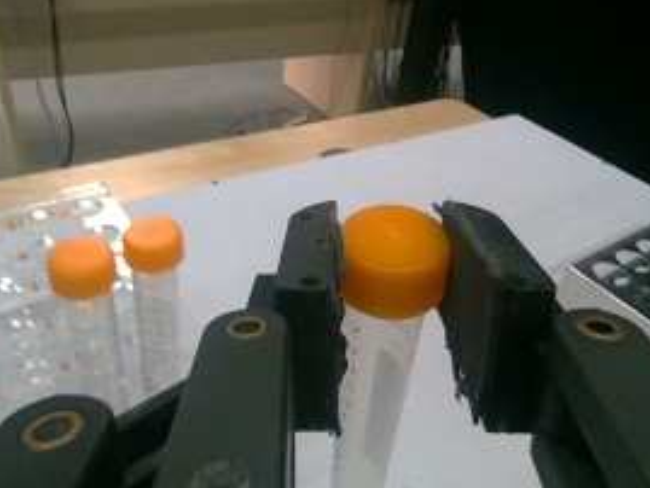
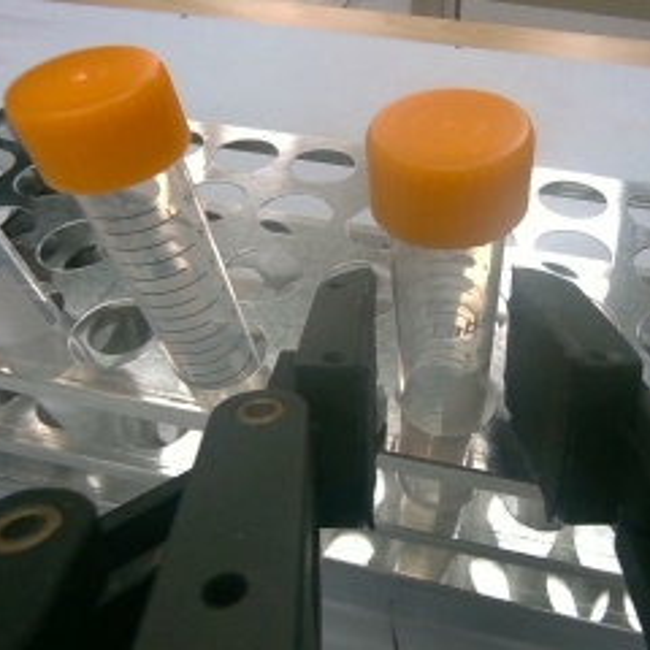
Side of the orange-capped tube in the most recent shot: right.
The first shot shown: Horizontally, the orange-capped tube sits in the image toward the left.
